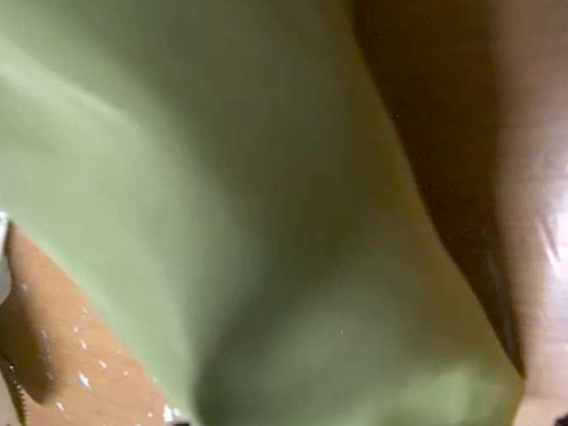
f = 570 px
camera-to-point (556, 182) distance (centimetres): 9.1
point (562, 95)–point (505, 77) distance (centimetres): 1.0
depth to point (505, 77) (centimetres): 8.8
